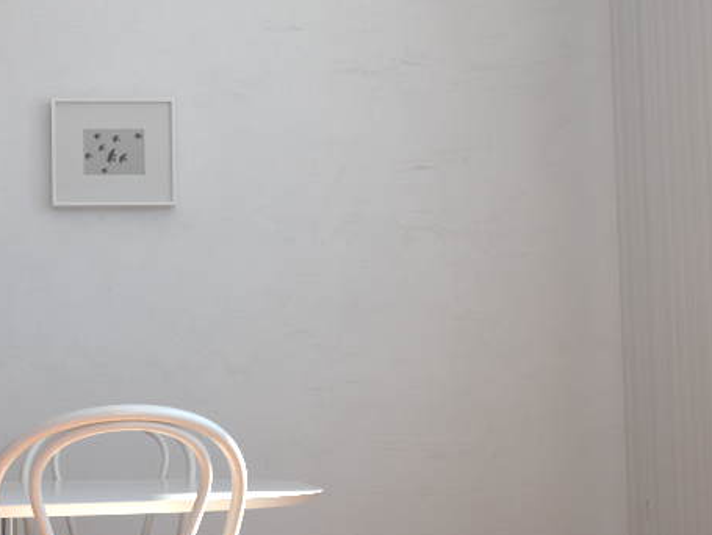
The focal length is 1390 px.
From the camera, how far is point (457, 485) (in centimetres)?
359

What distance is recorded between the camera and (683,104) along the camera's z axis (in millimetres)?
3179

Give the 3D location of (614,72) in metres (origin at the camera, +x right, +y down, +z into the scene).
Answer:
(0.63, -0.48, 3.56)

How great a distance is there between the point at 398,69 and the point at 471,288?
60 centimetres

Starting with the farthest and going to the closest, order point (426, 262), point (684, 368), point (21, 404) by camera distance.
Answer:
point (426, 262), point (21, 404), point (684, 368)

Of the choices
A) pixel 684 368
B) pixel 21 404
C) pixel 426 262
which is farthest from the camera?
pixel 426 262

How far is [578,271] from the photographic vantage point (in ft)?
12.2

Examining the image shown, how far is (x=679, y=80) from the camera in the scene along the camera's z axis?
10.5ft

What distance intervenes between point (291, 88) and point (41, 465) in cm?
189

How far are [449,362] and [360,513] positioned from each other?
1.49 feet

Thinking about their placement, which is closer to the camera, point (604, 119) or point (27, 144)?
point (27, 144)

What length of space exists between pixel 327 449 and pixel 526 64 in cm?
114

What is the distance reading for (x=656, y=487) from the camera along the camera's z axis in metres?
3.30

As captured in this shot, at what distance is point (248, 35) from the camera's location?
3616 mm

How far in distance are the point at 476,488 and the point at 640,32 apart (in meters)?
1.19

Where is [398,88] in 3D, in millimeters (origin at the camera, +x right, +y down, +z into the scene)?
(106, -464, 3676)

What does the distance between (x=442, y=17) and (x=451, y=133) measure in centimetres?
31

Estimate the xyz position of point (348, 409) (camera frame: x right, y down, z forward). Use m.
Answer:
(-0.02, 0.36, 3.56)

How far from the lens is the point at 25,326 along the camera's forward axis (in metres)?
3.43

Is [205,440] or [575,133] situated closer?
[205,440]

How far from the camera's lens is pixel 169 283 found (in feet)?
11.5

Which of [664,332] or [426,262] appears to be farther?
[426,262]

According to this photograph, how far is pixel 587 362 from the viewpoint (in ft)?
12.1
